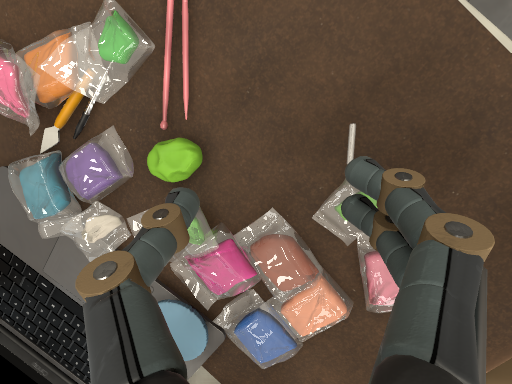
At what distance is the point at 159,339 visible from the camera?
2.36 inches

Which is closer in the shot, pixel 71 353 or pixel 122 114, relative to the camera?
pixel 122 114

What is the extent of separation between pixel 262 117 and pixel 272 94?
2.0 centimetres

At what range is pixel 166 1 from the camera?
213 mm

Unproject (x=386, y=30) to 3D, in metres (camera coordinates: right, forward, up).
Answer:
(0.098, 0.190, 0.121)

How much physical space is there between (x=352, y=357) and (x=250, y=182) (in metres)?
0.202

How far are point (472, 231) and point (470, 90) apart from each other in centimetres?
18.5

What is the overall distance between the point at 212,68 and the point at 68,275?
0.277 m

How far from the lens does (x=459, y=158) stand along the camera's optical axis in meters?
0.200

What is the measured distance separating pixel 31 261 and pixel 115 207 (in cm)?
13.2

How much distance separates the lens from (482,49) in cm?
18.2

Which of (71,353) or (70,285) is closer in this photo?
(70,285)

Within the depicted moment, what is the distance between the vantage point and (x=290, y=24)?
0.657 feet

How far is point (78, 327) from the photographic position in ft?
1.001

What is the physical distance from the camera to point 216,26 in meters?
0.210

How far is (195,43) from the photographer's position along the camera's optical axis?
8.51 inches

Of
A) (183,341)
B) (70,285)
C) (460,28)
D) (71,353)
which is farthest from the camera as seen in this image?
(71,353)

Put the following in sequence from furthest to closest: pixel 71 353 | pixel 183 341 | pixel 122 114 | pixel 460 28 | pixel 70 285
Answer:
pixel 71 353 > pixel 70 285 > pixel 183 341 > pixel 122 114 > pixel 460 28

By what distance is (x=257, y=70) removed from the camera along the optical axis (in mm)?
212

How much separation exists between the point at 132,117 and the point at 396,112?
0.233 meters

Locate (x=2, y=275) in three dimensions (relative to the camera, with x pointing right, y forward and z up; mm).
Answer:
(-309, 308, -102)

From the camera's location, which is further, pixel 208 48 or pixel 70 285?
pixel 70 285

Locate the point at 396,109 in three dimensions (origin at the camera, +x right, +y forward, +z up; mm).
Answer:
(111, 201, 65)
